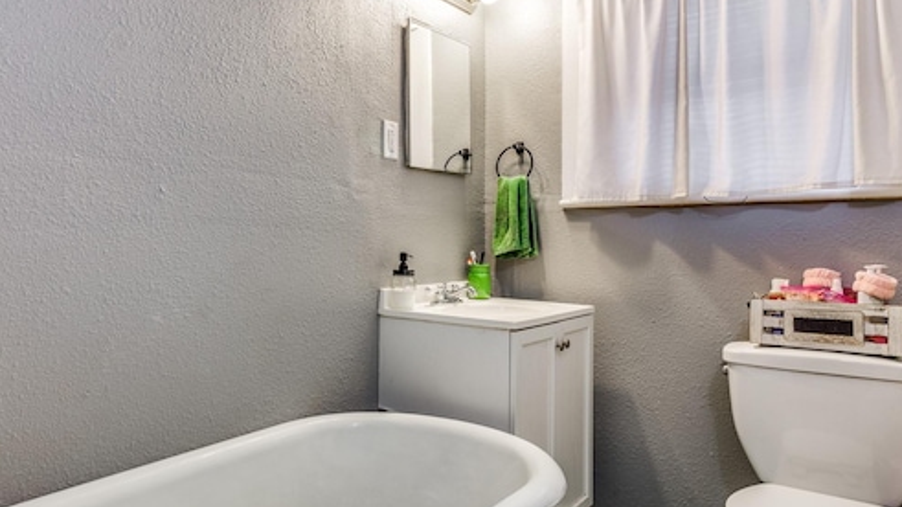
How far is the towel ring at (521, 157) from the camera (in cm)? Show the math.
Endpoints: (495, 160), (534, 159)
Physical span ≈ 16.2 cm
Span in the image = √((534 - 495)² + (160 - 159)²) = 39 px
Focal length ≈ 560 px
Distance from the camera = focal length × physical span / span in the image = 560 × 16.2 / 39 = 232.6 cm
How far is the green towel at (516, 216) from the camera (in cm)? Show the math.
Endpoints: (516, 175), (516, 257)
Physical span ≈ 32.9 cm
Span in the image = 257 - 175 = 82 px
Distance from the camera = focal length × physical span / span in the image = 560 × 32.9 / 82 = 224.7 cm
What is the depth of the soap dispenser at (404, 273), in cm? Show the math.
Endpoints: (403, 251), (403, 290)
Physical span ≈ 14.0 cm
Span in the image = 290 - 251 = 39 px
Distance from the camera = focal length × physical span / span in the image = 560 × 14.0 / 39 = 201.0 cm
